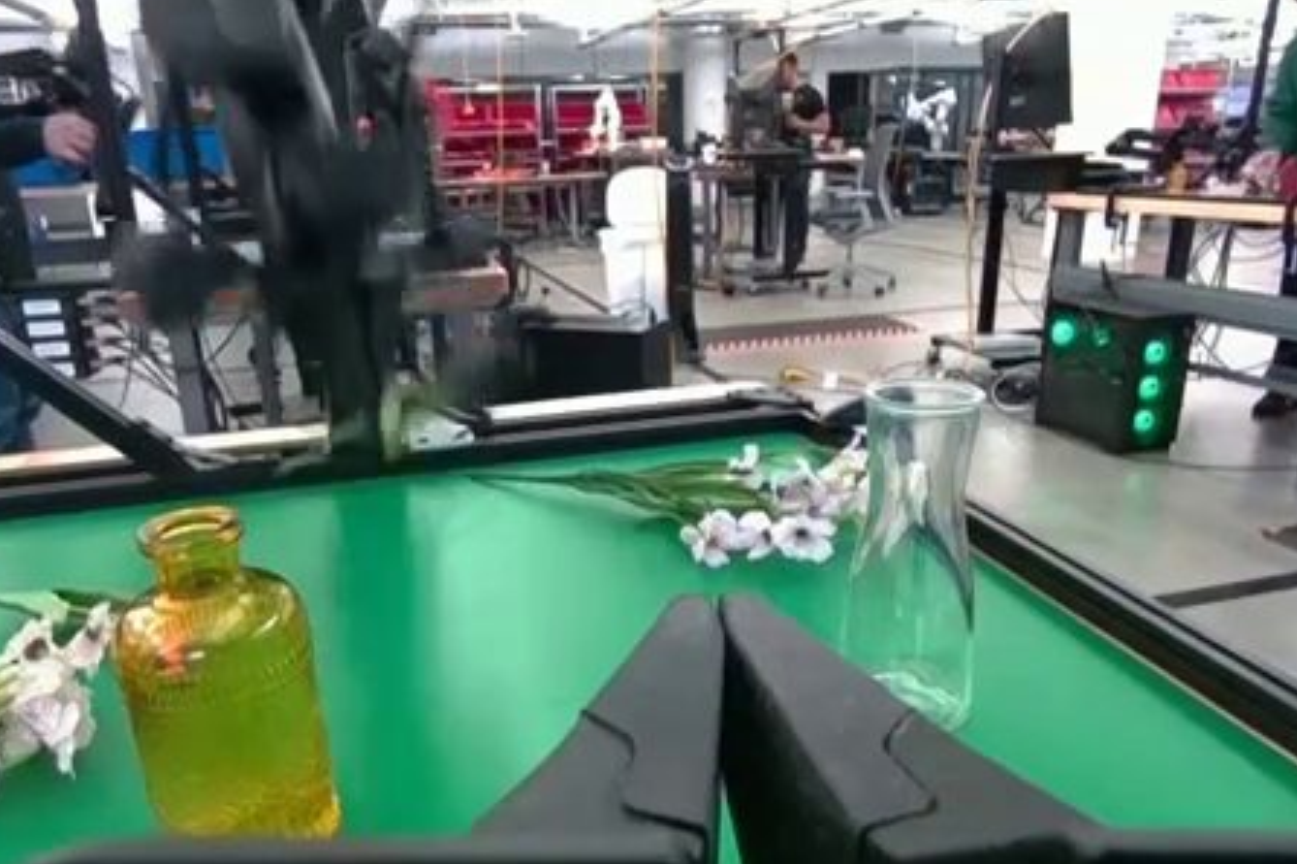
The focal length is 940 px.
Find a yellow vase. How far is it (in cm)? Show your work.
Pixel: (219, 682)
Edges: (126, 695), (312, 663)
Apparent span = sqrt((312 - 126)^2 + (695 - 663)^2) = 189 px
Physical span: about 6.3 cm
Depth = focal length * physical span / apparent span = 940 * 6.3 / 189 = 31.3 cm
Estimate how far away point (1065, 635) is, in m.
0.50
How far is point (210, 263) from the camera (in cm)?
44.8
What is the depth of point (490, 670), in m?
0.50
